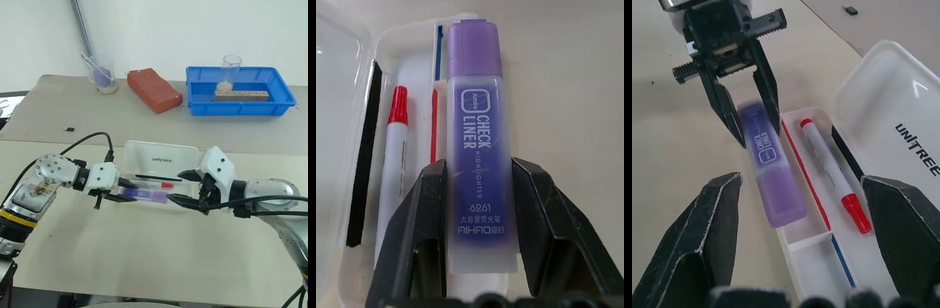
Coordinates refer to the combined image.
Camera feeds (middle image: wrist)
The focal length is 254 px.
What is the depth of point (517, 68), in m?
0.178
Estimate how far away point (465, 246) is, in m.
0.082
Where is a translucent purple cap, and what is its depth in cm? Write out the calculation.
Pixel: (474, 50)
Opposite edges: (448, 49), (499, 48)
Apparent size = √((499 - 448)² + (49 - 48)²) = 51 px
Actual size ≈ 2.2 cm
Depth = focal length · actual size / apparent size = 254 · 2.2 / 51 = 11.0 cm
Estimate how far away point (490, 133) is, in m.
0.092
